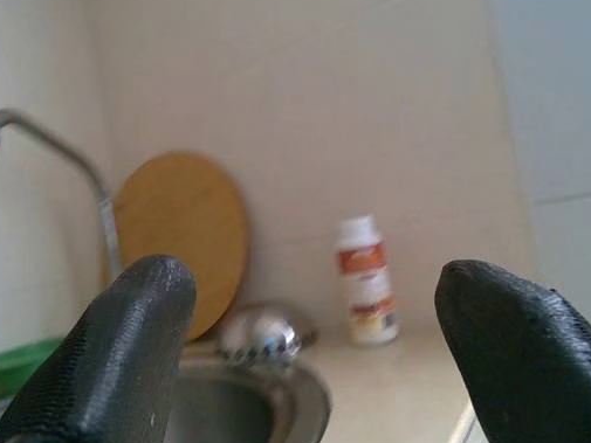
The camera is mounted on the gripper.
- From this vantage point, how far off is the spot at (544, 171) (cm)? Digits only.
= 47.9
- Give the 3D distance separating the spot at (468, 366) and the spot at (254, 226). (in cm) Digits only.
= 59.6
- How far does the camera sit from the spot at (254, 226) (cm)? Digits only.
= 67.8
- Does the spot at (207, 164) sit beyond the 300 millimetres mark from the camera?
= yes
